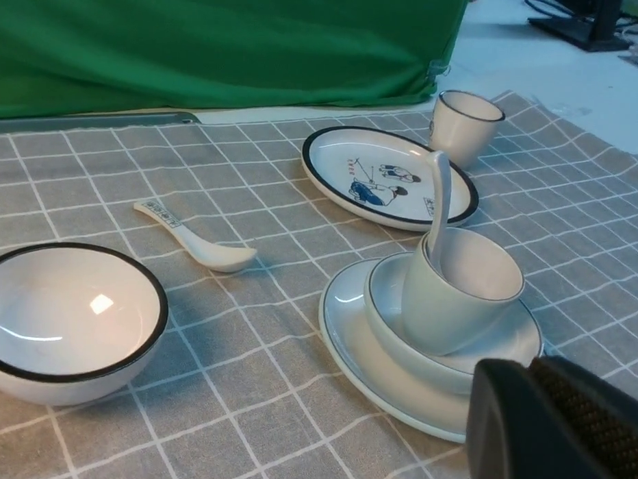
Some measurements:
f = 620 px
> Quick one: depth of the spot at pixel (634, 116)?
110.3 centimeters
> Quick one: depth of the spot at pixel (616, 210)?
75.5 centimeters
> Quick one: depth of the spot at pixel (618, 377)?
51.1 centimeters
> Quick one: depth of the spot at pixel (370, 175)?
67.4 centimeters
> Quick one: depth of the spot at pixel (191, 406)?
38.2 centimeters
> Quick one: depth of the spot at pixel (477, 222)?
65.6 centimeters
